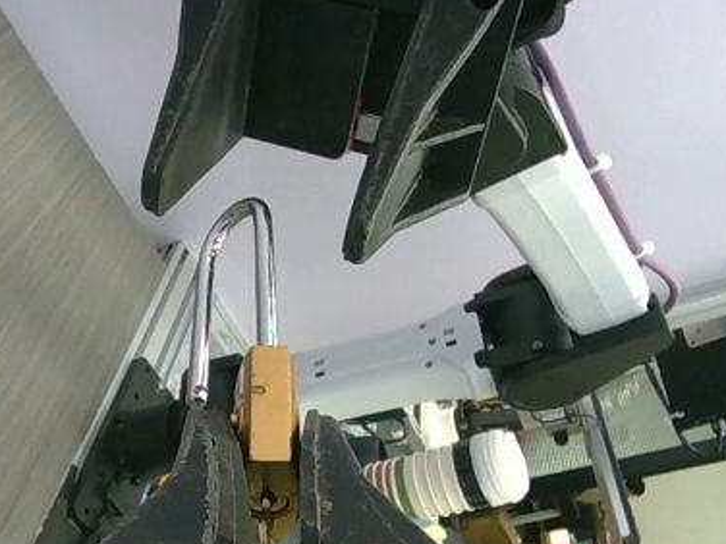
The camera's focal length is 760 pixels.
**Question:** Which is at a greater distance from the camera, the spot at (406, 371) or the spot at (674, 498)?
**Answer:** spot at (674, 498)

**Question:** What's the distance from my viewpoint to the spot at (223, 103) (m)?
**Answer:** 0.233

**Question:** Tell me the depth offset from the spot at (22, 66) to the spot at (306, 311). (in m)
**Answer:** 0.245

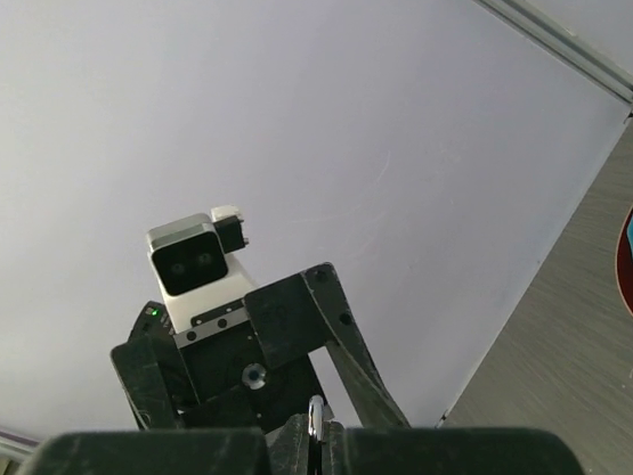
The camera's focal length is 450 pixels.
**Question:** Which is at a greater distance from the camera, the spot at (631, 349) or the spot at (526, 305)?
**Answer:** spot at (526, 305)

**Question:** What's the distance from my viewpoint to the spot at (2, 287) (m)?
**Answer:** 0.637

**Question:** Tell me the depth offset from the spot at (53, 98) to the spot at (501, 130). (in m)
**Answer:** 0.098

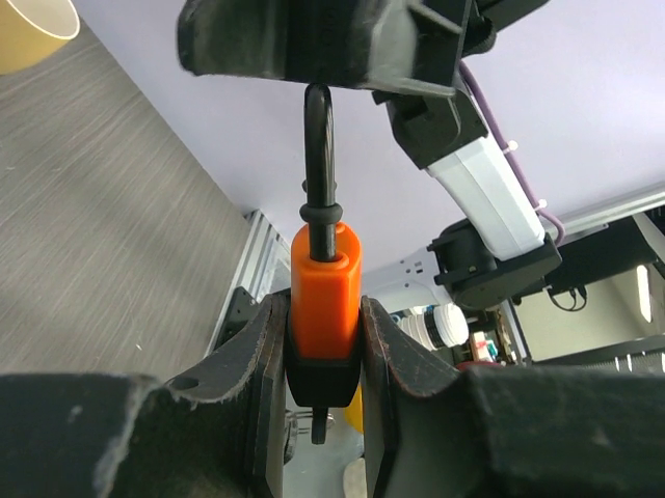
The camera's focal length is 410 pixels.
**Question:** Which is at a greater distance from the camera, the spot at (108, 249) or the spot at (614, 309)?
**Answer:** spot at (614, 309)

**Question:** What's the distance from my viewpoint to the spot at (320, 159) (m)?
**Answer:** 0.099

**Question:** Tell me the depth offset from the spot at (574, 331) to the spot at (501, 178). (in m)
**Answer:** -3.714

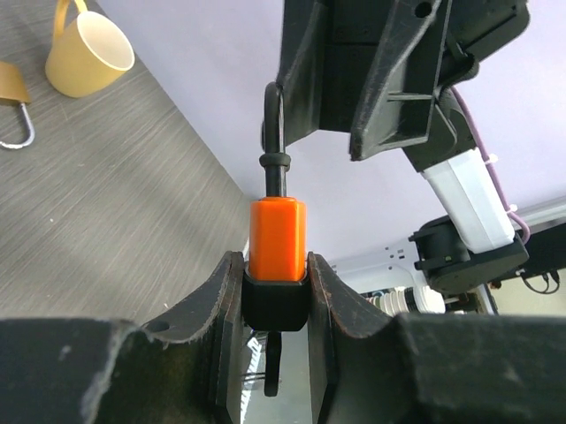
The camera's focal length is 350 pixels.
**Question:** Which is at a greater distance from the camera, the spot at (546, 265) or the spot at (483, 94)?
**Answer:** spot at (546, 265)

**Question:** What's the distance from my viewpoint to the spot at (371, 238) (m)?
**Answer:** 0.909

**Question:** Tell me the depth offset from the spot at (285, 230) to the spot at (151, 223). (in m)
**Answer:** 0.433

